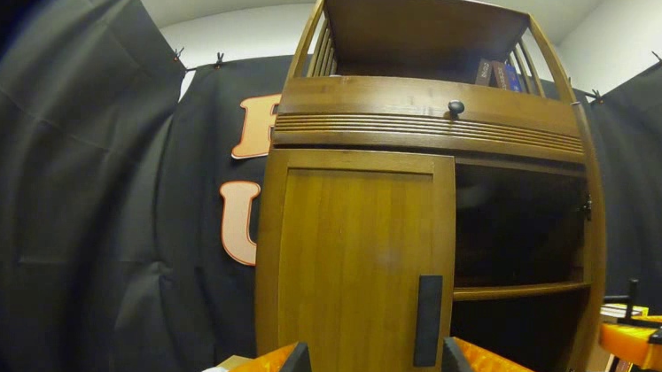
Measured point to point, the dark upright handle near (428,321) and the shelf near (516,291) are 15.2 centimetres apart.
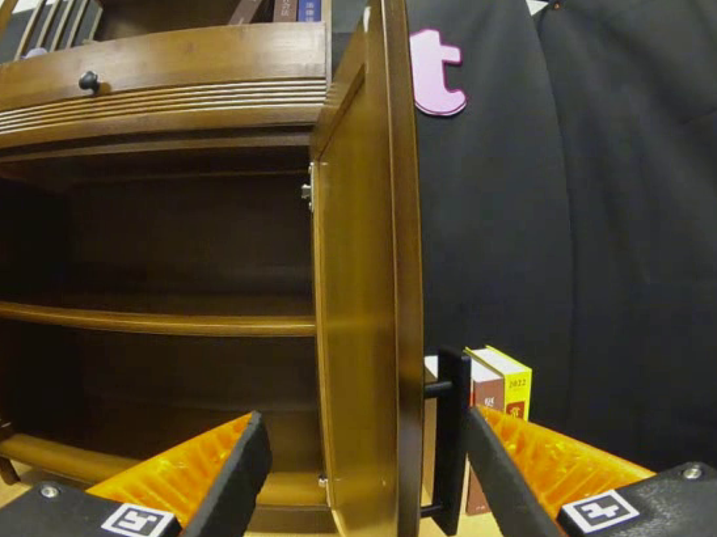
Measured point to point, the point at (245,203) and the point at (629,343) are 88.6 centimetres apart.
